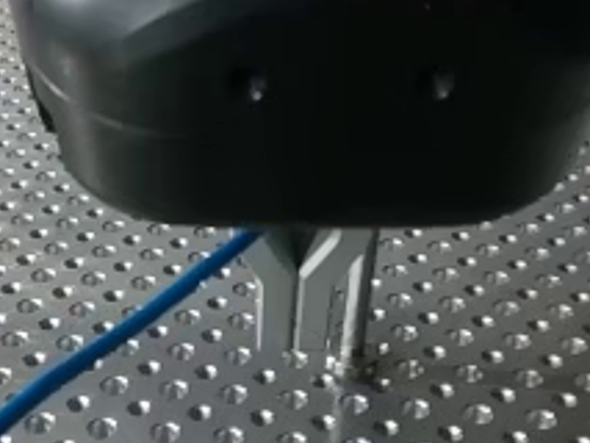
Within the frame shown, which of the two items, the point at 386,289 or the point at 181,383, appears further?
the point at 386,289

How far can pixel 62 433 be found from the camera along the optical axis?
25.5 centimetres

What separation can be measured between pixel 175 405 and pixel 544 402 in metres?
0.122

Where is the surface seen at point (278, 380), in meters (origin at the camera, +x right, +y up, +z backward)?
(-0.005, -0.054, -0.282)

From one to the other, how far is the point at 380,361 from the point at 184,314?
0.246 ft

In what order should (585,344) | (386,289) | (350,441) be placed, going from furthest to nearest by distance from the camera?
(386,289) → (585,344) → (350,441)

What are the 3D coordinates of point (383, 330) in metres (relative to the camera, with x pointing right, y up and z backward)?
(0.033, -0.040, -0.310)

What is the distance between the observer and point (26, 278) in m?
0.324

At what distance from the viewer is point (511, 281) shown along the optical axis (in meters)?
0.343

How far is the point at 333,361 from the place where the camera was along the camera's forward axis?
291 mm

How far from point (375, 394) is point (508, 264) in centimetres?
10.5

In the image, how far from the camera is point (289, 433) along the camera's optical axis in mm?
262

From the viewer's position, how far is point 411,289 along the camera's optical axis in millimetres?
333

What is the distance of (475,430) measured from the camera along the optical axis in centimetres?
26.9

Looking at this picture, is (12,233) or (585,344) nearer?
(585,344)

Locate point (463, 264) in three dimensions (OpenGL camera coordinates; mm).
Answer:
(70, -18, -357)

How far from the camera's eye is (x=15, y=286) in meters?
0.320

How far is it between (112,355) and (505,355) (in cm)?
13.9

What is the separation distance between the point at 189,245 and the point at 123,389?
0.287 feet

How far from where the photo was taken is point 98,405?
0.873 ft

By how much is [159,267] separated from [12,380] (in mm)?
82

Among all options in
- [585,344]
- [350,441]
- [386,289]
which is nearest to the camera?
[350,441]
